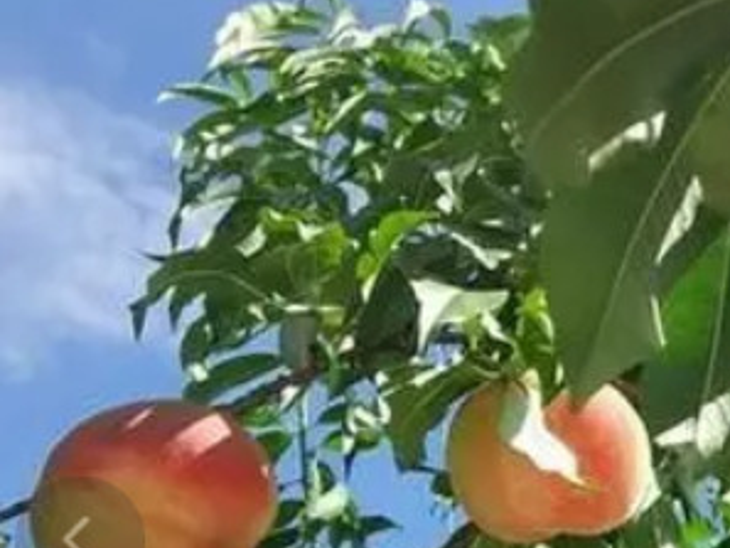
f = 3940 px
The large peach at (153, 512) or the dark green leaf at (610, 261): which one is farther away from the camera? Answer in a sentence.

The large peach is the more distant one.

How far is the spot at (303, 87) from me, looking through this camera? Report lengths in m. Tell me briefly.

1.960 m.

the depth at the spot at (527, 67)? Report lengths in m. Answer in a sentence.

The depth is 0.968 m.

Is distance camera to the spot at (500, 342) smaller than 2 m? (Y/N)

Y.

